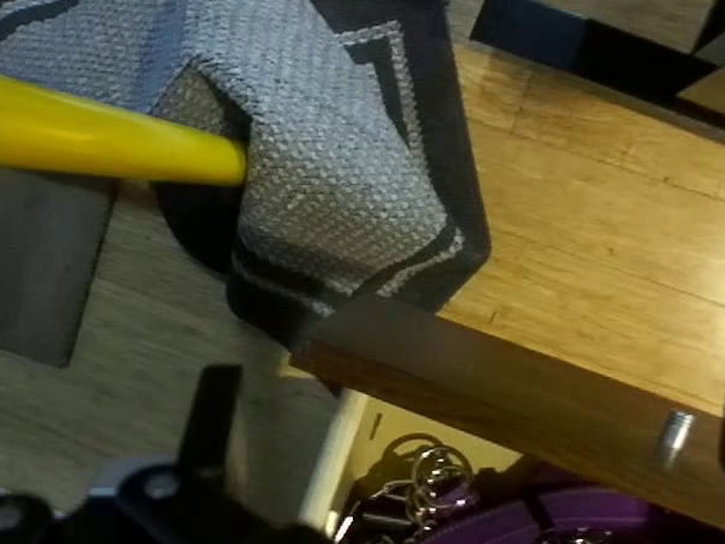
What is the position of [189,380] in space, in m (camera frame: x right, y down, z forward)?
(-0.284, 0.177, 1.438)

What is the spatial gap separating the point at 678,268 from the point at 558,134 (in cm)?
24.6

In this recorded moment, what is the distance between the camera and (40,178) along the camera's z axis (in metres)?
1.43

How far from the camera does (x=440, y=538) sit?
1.705 ft

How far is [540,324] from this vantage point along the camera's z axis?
128.2 cm

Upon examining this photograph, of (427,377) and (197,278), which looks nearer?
(427,377)

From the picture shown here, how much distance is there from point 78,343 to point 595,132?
0.88 metres

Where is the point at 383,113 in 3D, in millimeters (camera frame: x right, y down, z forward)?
(28, -221, 1260)

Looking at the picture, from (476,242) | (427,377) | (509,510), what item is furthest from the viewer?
(476,242)

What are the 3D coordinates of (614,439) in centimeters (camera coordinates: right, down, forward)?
(10.7, 7.2, 38.4)

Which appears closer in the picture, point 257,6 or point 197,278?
point 257,6

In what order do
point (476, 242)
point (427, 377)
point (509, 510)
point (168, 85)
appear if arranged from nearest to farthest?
point (427, 377)
point (509, 510)
point (168, 85)
point (476, 242)

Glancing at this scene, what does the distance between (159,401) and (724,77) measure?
96.8 cm

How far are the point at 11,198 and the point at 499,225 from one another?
785mm

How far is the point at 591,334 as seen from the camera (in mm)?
1268

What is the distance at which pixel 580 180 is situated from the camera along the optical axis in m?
1.27

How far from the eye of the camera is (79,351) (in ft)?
4.79

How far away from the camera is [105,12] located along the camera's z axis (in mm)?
1282

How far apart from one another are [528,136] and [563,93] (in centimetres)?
7.6

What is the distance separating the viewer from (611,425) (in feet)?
1.33

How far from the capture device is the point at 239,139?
3.805ft

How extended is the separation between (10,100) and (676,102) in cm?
82.7
